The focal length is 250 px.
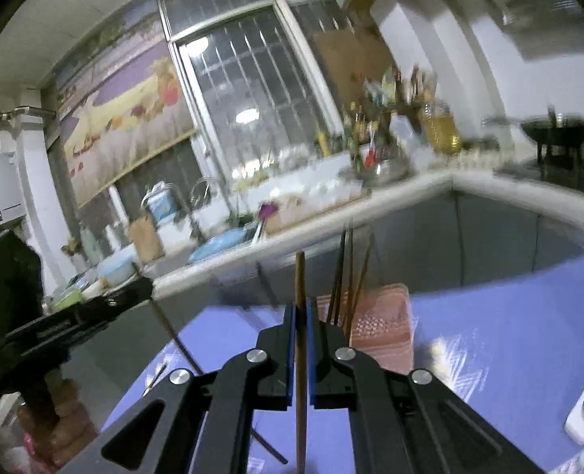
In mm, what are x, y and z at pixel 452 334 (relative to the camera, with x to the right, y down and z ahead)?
(263, 158, 319)

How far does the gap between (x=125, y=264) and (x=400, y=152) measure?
1.559 metres

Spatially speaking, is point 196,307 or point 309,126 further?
point 309,126

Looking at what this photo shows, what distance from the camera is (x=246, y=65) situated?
126.6cm

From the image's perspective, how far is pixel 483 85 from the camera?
0.700 m

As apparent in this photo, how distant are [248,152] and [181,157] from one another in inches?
15.76

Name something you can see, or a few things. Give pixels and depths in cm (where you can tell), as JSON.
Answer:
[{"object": "pink basket", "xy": [383, 326], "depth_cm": 30.4}, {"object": "lighter wooden chopstick", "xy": [300, 422]}]

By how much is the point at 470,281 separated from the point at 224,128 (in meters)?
1.501

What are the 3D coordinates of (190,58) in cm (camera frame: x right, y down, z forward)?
(-65.9, -114.8, 117.2)

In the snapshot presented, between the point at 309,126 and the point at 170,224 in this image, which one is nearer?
the point at 170,224

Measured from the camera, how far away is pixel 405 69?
94.1 cm

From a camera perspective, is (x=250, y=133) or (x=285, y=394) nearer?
(x=285, y=394)

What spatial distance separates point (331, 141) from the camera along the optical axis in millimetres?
1227

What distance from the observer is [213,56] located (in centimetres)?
122.4

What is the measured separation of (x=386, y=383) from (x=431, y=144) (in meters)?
1.098

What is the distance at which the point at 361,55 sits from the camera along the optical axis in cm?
112.6

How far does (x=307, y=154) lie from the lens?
4.177ft

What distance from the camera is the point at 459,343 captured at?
0.296 metres
